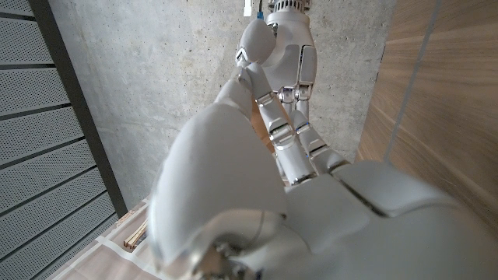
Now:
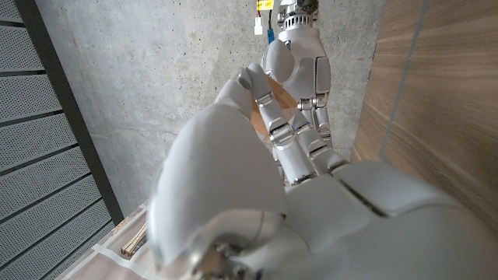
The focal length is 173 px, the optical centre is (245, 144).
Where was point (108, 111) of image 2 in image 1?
[114, 106]
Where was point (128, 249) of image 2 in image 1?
[130, 242]
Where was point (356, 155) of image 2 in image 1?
[360, 157]
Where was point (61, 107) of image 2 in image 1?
[69, 100]
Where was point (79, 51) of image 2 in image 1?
[87, 46]
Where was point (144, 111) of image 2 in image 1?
[149, 107]
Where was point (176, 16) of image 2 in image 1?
[183, 13]
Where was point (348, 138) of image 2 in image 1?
[353, 140]
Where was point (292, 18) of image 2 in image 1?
moved
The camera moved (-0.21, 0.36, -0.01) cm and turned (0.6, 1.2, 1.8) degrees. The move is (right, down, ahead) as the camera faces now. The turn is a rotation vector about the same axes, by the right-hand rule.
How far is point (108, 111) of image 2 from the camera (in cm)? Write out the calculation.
Same point in image 1: (114, 106)
Lens distortion: small
Without the rotation = (114, 106) rotated by (-0.6, -1.2, -1.8) degrees = (107, 112)
Shift in x = 107 - 108 = -1 px, too small to triangulate
Estimated depth ≈ 101.6 cm
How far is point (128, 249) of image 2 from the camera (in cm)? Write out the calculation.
Same point in image 1: (130, 242)
Lens distortion: small, but non-square pixels can throw off triangulation
Estimated depth ≈ 58.0 cm
